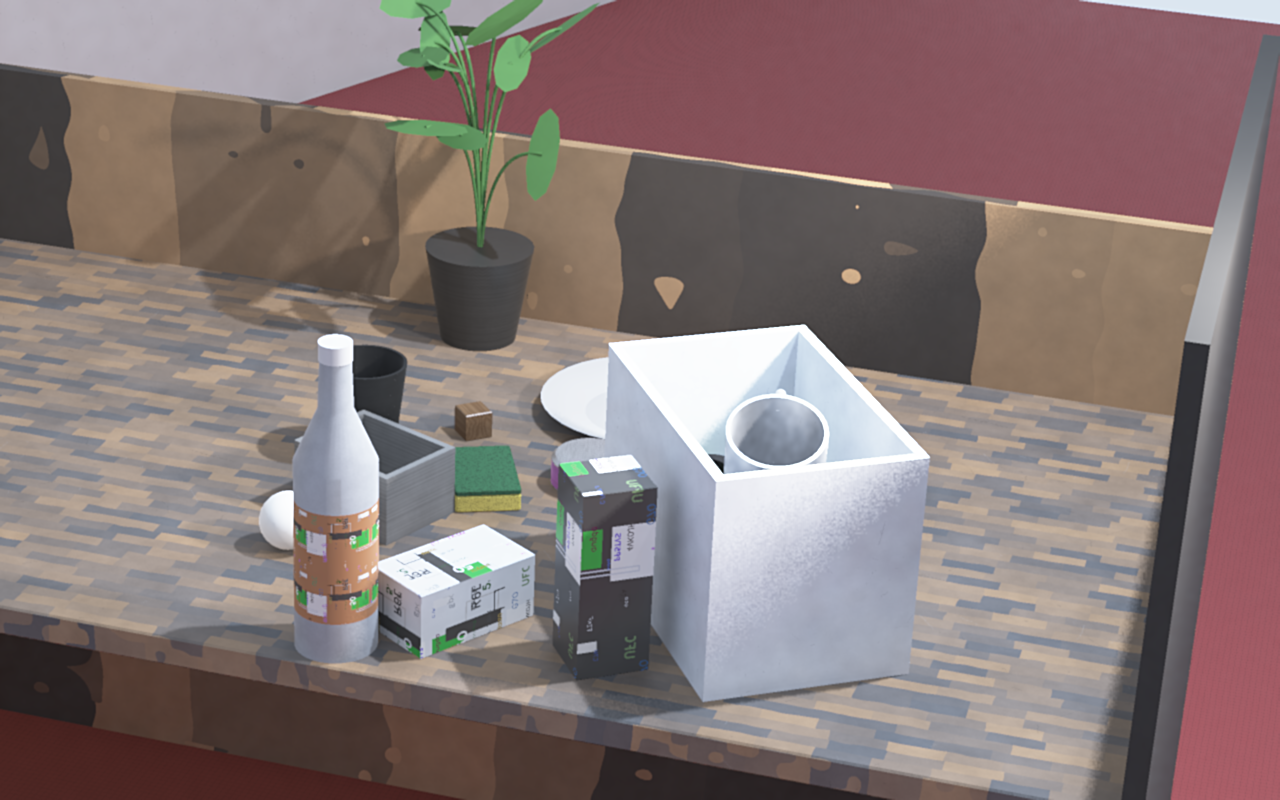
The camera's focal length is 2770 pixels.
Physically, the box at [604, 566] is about 0.7 ft in length.
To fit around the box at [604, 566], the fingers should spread 0.3 ft.
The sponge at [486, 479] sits 9.2 ft from the camera.
